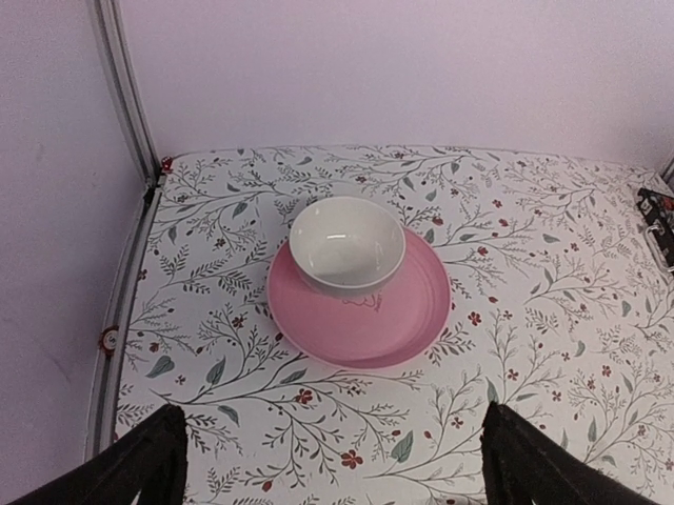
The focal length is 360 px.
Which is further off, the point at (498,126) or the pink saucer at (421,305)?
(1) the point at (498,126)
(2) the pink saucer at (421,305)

1

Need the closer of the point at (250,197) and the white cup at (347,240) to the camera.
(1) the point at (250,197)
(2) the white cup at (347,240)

2

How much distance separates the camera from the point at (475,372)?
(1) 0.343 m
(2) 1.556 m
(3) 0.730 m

1

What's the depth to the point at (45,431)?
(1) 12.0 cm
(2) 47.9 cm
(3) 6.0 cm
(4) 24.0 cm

4

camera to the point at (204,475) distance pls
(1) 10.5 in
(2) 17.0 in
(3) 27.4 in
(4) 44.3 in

1

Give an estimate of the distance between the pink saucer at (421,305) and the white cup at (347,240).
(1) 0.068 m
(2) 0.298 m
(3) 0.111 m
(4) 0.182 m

3

